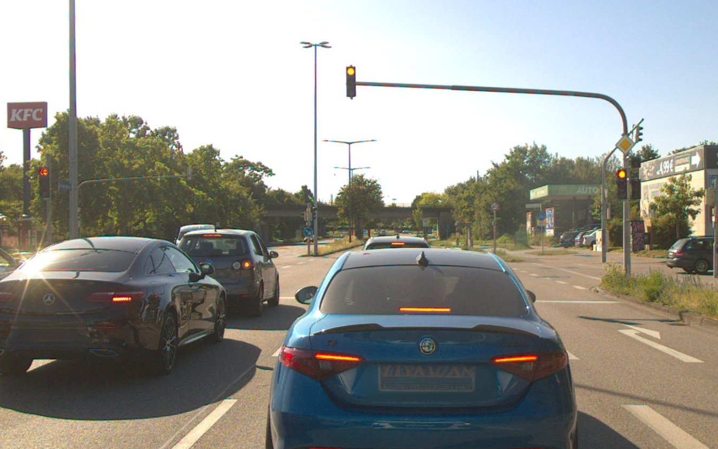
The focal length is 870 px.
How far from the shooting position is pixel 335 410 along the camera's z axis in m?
4.57

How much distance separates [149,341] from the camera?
8.95 meters

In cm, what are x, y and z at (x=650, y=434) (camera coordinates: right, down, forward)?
(229, 157, 663)

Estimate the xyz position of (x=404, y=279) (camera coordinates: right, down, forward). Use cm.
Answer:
(27, 31, 513)

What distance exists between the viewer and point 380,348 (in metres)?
4.52

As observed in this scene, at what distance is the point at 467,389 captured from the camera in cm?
454

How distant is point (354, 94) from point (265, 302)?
30.8 ft

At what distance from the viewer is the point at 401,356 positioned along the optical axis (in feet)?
14.8

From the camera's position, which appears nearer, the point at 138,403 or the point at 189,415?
the point at 189,415

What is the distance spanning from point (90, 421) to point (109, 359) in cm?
147

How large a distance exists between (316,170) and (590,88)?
126 ft

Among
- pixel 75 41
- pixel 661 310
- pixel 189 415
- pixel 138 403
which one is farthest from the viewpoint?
pixel 75 41

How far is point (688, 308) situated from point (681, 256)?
723 inches

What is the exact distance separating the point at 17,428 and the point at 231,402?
5.92 feet

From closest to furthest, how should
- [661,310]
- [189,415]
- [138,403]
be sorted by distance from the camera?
1. [189,415]
2. [138,403]
3. [661,310]

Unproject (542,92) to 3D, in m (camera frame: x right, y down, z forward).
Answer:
(5.26, -3.60, 24.54)

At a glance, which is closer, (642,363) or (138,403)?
(138,403)

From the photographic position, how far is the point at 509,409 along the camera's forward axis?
447 centimetres

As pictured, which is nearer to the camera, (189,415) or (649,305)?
(189,415)

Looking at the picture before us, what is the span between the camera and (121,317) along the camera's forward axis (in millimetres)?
8703

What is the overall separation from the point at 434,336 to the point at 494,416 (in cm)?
50

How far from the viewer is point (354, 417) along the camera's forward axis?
14.9 feet

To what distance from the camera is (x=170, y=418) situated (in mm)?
7302
